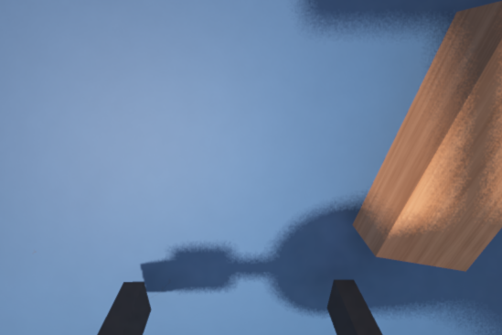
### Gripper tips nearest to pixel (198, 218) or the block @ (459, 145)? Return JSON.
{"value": "pixel (198, 218)"}

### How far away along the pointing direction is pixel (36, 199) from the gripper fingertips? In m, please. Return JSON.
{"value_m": 0.011}

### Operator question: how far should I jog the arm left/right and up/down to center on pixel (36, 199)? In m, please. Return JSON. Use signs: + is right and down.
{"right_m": -0.094, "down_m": -0.050}

